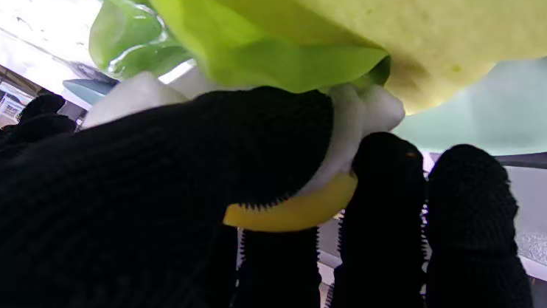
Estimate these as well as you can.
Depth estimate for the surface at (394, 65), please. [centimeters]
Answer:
The surface at (394, 65) sits about 11.0 centimeters away.
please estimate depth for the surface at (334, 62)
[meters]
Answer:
I'd say 0.106 meters.
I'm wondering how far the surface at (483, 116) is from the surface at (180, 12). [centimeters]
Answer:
It comes to 8.9 centimeters.
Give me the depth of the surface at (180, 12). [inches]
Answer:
I'd say 3.9 inches.
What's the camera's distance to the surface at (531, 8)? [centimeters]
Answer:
Depth: 7.0 centimeters.
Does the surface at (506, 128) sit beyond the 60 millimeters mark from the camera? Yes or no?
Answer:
Yes
